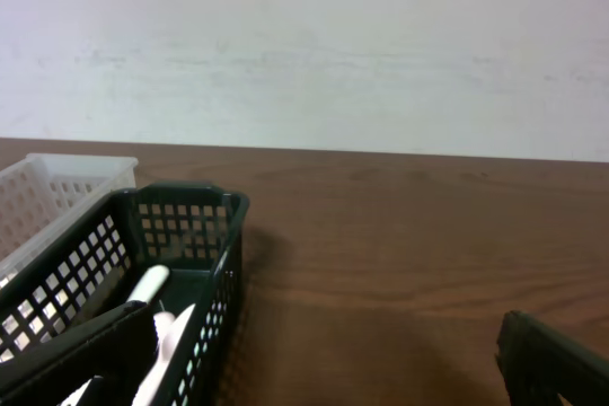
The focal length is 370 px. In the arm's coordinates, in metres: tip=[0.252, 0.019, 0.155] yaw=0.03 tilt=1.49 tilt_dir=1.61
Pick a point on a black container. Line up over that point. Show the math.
Black container: at (167, 224)
Going straight down, the gripper lands: below the picture
Error right in the picture ≈ -0.152 m
Error up in the picture ≈ 0.218 m
Picture right, in the arm's axes = (cos(yaw), sin(yaw)) = (cos(0.03), sin(0.03)) = (1.000, 0.030)
Picture up, in the arm's axes = (-sin(yaw), cos(yaw)) = (-0.030, 1.000)
Move = error right * picture right + error up * picture up = -0.152 * (1.000, 0.030) + 0.218 * (-0.030, 1.000) = (-0.159, 0.213) m
New position = tip + move = (0.252, 0.019) + (-0.159, 0.213) = (0.093, 0.232) m
Length of the move = sqrt((-0.159)^2 + 0.213^2) = 0.266 m
Lined up before moving (within 0.02 m)? 0.266 >= 0.02, so no
